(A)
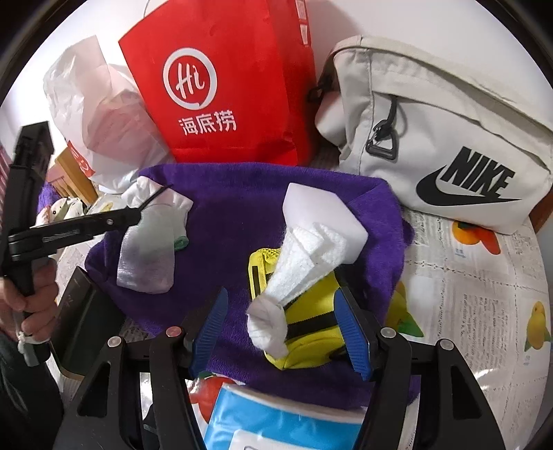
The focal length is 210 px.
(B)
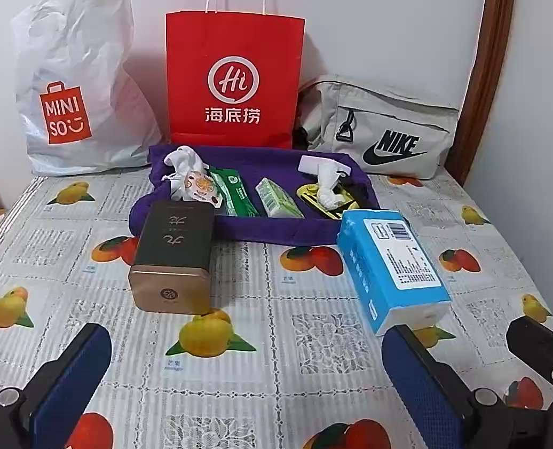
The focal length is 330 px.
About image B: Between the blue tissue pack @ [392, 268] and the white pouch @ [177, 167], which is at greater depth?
I think the white pouch.
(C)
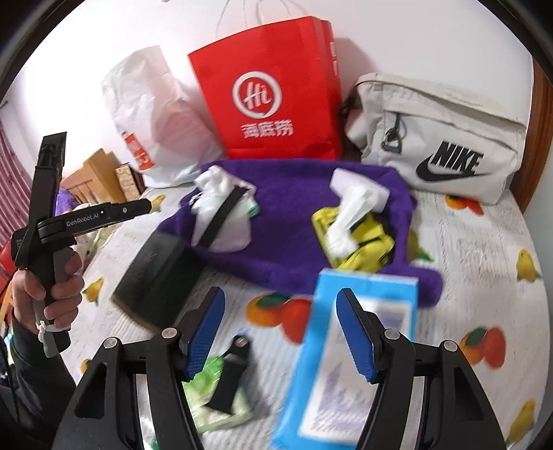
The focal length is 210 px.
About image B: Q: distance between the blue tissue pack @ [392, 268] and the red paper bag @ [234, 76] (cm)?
The distance is about 39.1cm.
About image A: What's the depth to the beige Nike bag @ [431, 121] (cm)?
I'd estimate 13.5cm.
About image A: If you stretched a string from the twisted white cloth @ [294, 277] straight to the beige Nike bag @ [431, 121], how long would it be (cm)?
Straight line: 18.0cm.
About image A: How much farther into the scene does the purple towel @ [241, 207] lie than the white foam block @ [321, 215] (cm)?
It's 10.3cm farther away.
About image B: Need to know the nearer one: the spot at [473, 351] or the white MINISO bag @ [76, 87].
The spot at [473, 351] is in front.
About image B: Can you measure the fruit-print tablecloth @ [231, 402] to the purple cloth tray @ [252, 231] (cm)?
They're about 22.1cm apart.
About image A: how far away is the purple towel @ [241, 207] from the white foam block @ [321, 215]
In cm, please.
12.9cm or so.
